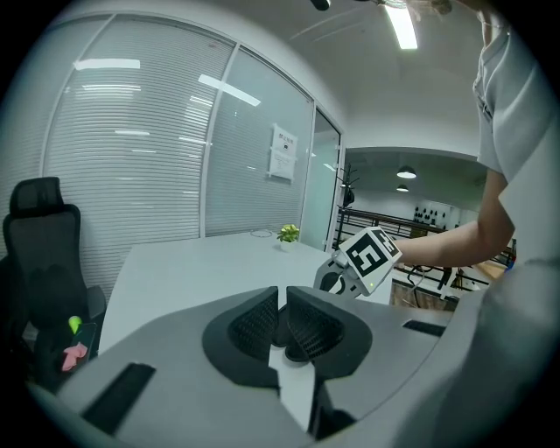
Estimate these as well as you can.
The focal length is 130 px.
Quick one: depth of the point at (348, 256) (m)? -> 0.204
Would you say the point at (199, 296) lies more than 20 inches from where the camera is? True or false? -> False.
